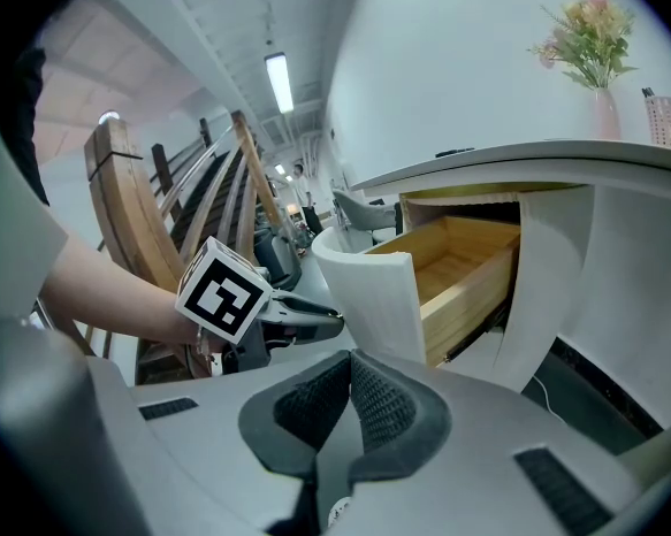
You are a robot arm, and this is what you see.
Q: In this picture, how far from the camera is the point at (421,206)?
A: 36.0 centimetres.
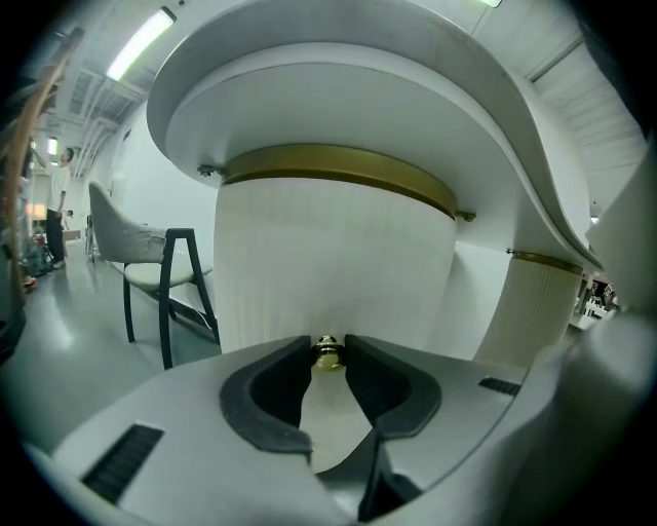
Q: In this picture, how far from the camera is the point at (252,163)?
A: 10.8 centimetres.
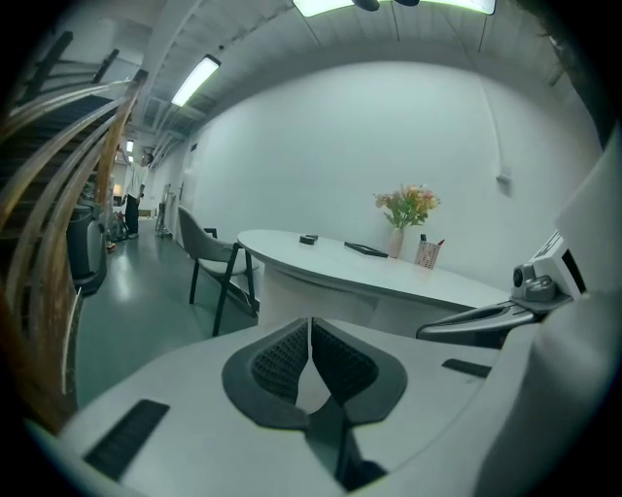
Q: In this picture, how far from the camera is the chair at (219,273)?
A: 86.3 centimetres.
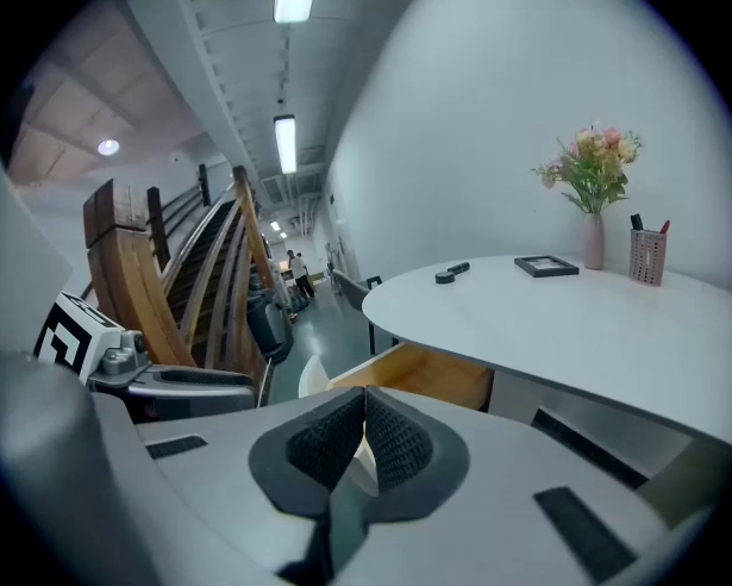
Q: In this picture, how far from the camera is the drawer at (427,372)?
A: 47.4 centimetres.
